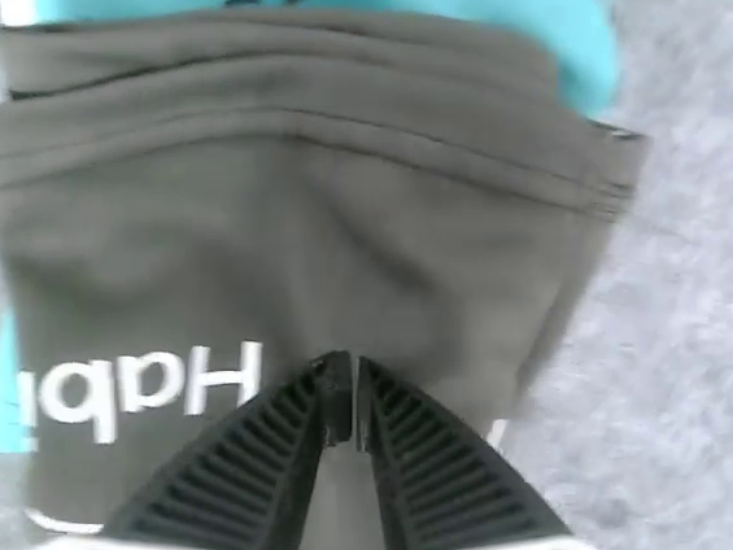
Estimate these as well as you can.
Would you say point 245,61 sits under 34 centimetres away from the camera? yes
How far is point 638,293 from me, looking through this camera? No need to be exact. 20 centimetres
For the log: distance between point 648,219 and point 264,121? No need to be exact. 13 centimetres
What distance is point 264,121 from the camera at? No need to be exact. 15 centimetres
